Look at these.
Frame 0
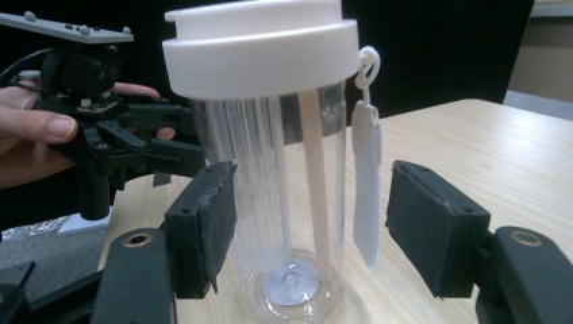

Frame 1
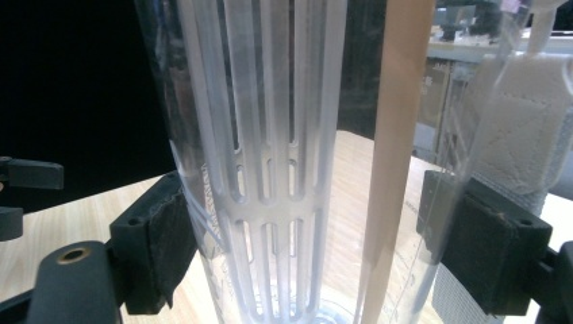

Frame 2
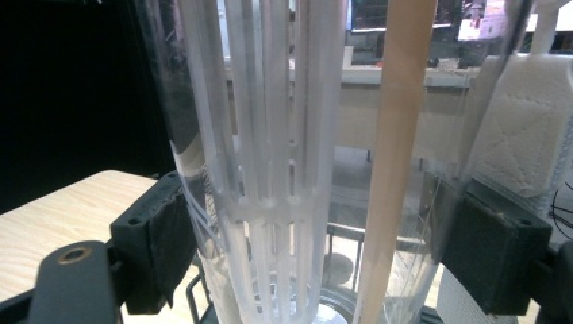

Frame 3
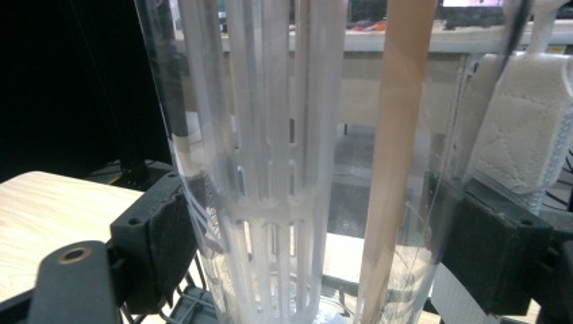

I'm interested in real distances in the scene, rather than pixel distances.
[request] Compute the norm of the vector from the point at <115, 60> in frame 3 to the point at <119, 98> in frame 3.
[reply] ~6.1 inches.
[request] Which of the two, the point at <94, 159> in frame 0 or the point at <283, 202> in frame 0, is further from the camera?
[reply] The point at <94, 159> in frame 0.
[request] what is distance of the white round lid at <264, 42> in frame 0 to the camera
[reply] ~3.8 inches.
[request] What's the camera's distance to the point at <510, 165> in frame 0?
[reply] ~12.8 inches.
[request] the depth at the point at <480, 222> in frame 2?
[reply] ~2.8 inches.
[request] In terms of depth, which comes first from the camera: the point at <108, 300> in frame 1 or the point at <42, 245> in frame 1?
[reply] The point at <108, 300> in frame 1.
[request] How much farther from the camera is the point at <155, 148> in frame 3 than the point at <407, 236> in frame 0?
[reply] 52.1 inches.
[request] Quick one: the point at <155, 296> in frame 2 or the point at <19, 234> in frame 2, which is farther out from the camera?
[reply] The point at <19, 234> in frame 2.
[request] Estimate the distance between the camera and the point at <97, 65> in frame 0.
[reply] ~8.4 inches.
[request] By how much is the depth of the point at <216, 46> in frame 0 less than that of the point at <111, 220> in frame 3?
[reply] 11.7 inches.
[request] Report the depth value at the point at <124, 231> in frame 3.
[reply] ~2.6 inches.
